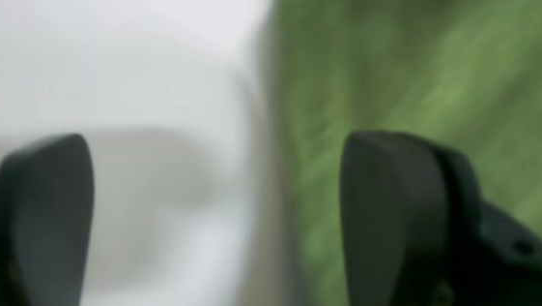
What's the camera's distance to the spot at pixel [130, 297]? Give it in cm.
14.7 centimeters.

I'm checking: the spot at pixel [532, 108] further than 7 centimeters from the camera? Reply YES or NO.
YES.

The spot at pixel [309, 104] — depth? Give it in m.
0.152 meters.

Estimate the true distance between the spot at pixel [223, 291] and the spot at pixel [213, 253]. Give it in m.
0.012 meters.

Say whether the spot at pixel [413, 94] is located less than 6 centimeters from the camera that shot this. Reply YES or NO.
NO.

